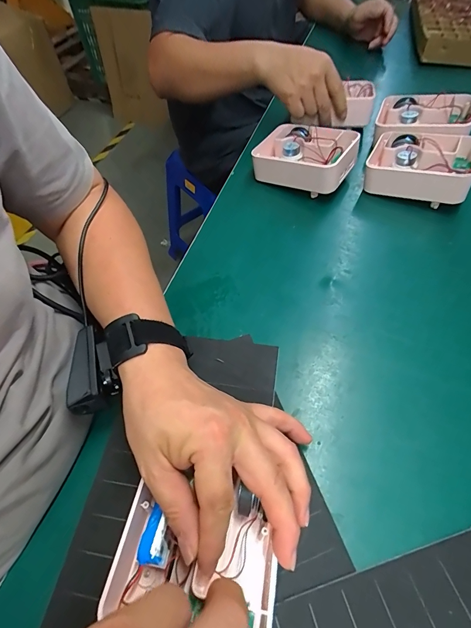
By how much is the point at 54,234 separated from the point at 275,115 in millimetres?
377

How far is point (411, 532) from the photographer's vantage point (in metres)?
0.249

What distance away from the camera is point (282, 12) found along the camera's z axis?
0.734 m

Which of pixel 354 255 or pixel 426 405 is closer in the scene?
pixel 426 405

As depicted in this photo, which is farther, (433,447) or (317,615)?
(433,447)

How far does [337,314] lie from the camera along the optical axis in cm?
36.2

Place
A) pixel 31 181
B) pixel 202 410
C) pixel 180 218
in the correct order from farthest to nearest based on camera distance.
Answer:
pixel 180 218 > pixel 31 181 > pixel 202 410

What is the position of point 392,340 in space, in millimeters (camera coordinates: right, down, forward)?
(161, 27, 343)

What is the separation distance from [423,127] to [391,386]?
1.252 feet

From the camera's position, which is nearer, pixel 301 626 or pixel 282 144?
pixel 301 626

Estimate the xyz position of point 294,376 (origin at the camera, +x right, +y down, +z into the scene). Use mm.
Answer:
(58, 61, 326)

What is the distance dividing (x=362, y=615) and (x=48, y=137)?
0.418 m

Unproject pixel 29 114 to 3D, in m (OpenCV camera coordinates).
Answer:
(-0.156, -0.151, 0.255)

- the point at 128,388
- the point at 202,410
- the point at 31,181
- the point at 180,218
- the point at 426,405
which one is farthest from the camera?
the point at 180,218

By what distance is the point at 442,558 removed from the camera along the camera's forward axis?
0.241m

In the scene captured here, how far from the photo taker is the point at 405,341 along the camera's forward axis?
0.340m

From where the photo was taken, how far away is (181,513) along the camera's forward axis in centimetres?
20.8

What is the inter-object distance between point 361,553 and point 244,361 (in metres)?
0.178

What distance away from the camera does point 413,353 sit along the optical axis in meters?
0.333

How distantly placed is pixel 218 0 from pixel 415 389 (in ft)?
2.353

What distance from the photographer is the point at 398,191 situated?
0.440m

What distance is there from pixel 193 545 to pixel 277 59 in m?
0.592

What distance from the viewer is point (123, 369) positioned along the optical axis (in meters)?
0.247
